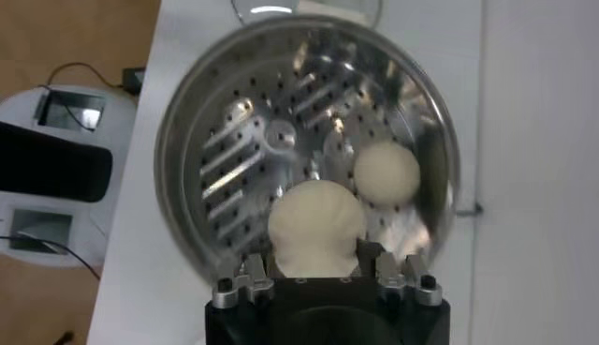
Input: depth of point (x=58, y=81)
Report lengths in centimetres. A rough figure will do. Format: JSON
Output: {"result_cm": 120}
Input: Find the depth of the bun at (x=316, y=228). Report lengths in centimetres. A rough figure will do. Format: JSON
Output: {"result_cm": 23}
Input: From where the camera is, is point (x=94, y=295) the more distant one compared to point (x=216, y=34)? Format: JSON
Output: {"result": true}
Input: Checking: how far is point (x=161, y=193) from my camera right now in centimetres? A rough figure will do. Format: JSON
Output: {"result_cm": 28}
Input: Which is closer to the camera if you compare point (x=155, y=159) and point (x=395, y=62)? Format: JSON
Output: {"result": "point (x=155, y=159)"}
